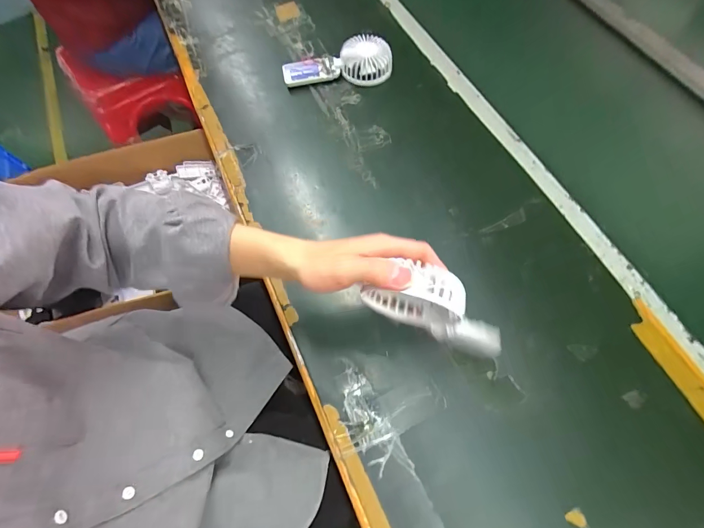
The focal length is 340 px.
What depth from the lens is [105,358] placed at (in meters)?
0.39

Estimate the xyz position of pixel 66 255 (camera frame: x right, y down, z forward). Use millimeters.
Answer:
(-254, -8, 305)

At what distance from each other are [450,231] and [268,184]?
279 millimetres

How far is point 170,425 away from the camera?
1.292ft

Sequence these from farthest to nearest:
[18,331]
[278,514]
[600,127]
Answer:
[600,127]
[278,514]
[18,331]

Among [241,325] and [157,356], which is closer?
[157,356]

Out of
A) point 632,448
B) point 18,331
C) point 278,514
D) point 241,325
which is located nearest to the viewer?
point 18,331

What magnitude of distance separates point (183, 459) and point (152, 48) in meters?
1.00

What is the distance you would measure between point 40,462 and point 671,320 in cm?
66.7

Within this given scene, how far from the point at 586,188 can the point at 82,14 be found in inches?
59.94

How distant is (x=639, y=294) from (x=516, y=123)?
0.73 m

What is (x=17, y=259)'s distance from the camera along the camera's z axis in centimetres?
25.5

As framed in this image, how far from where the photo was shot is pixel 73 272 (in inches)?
12.44

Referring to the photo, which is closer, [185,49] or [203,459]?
[203,459]

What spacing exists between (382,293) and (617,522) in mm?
327

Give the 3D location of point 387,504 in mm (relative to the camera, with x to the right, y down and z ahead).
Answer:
(36, 248, 355)

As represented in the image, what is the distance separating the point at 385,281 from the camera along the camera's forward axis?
10.17 inches

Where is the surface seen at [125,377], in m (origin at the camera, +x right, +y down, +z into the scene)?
(-0.258, 0.129, 0.389)

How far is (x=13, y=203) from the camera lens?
0.27 meters

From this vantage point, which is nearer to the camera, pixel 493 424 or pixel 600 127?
pixel 493 424

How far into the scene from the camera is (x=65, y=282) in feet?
1.06

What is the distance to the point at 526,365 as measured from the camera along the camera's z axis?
401 millimetres

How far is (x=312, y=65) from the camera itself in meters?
0.57
